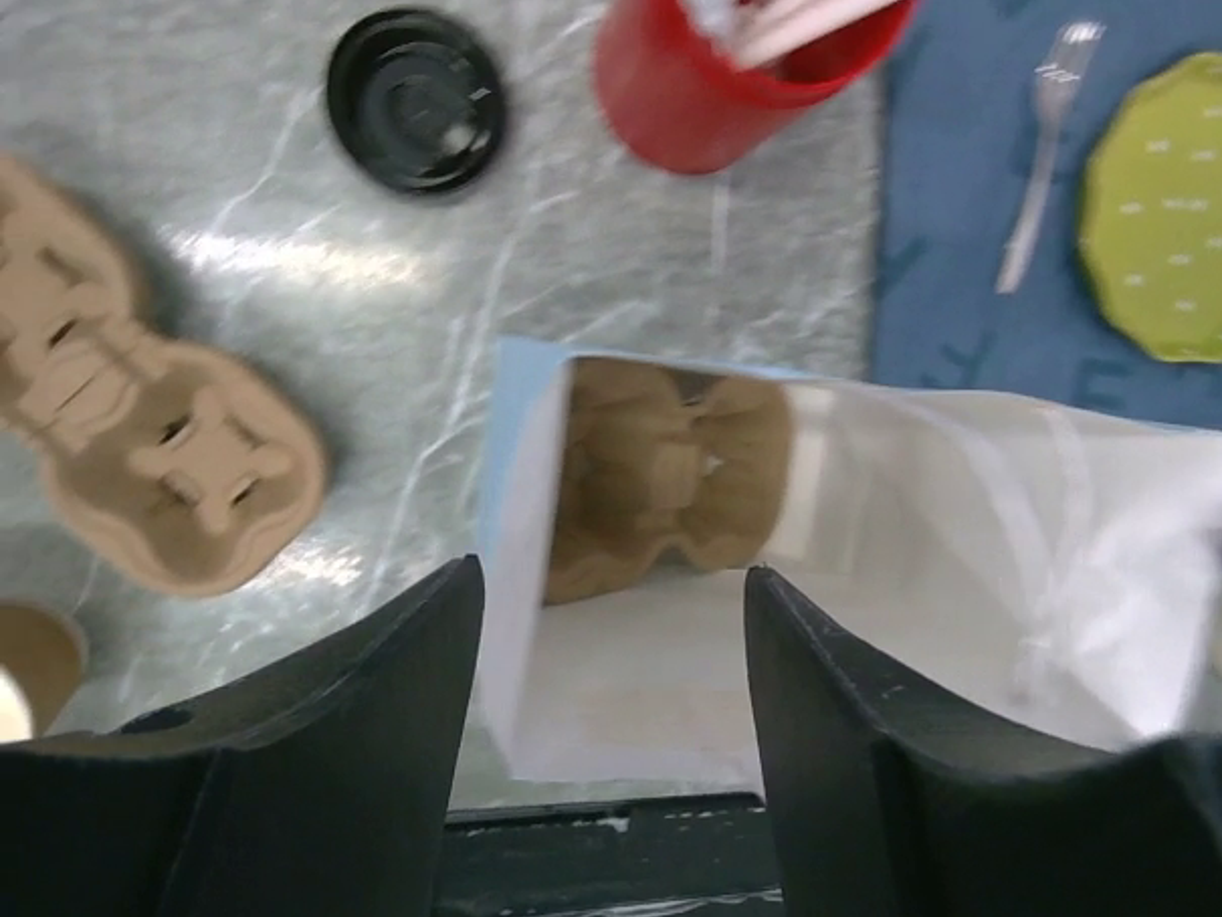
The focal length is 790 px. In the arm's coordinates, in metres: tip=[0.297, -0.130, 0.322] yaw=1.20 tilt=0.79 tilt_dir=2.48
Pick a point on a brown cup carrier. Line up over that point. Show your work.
Brown cup carrier: pixel (186, 471)
Spot straight below the gripper: (483, 443)
Gap right in the image ≈ -0.148 m
Gap up in the image ≈ -0.010 m
Image right, in the arm's axes = (cos(yaw), sin(yaw)) = (cos(1.20), sin(1.20)) = (0.362, 0.932)
Image up, in the arm's axes = (-sin(yaw), cos(yaw)) = (-0.932, 0.362)
Move = gap right × image right + gap up × image up = -0.148 × (0.362, 0.932) + (-0.010) × (-0.932, 0.362) = (-0.044, -0.142) m
New position = tip + move = (0.297, -0.130) + (-0.044, -0.142) = (0.253, -0.272) m
Distance to move = √((-0.044)² + (-0.142)²) = 0.149 m
Already lined up (within 0.02 m)? 0.149 ≥ 0.02, so no
